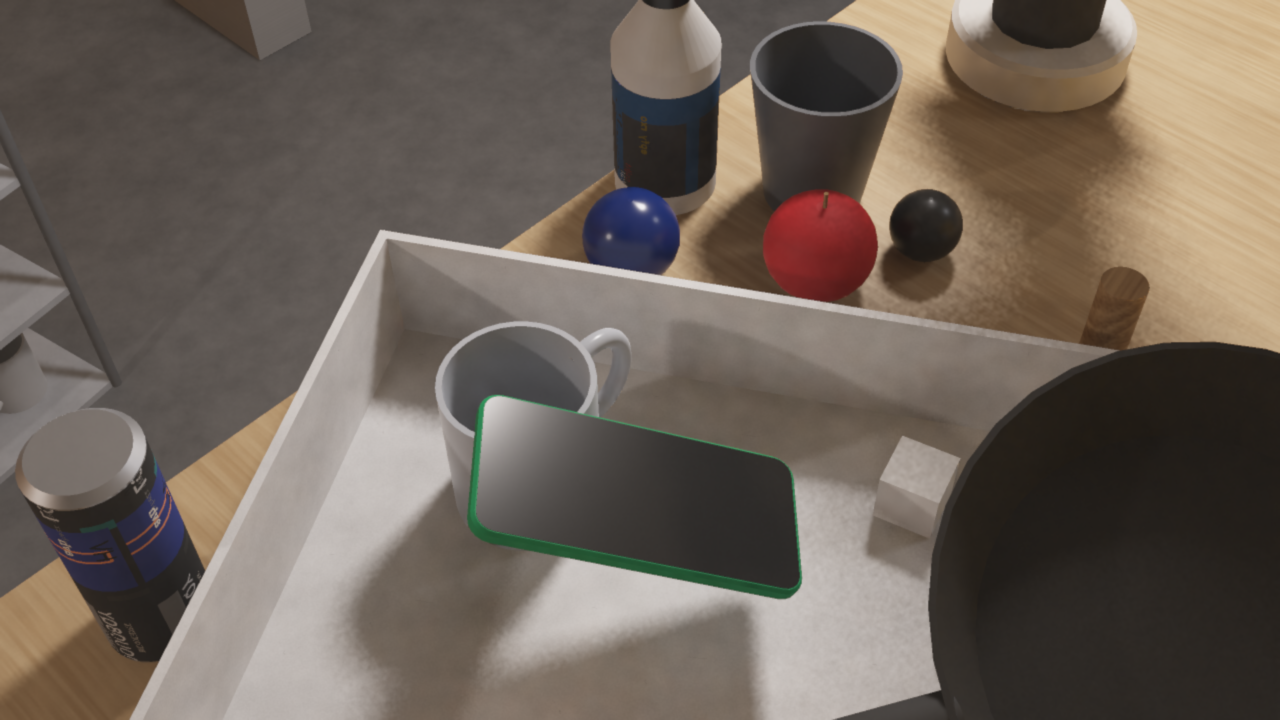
**For this image, is the camera closer to the ball at x=631, y=232 or not, when compared with the phone at x=633, y=498?**
No.

**which is deeper the cup at x=827, y=84 or the can at x=112, y=526**
The cup.

**Ranking the spot at x=1194, y=221 and the spot at x=934, y=513 by distance from the camera, which comes out farther?**
The spot at x=1194, y=221.

**Find which of the spot at x=285, y=576 and the spot at x=477, y=527 lies farther from the camera.**
The spot at x=285, y=576.

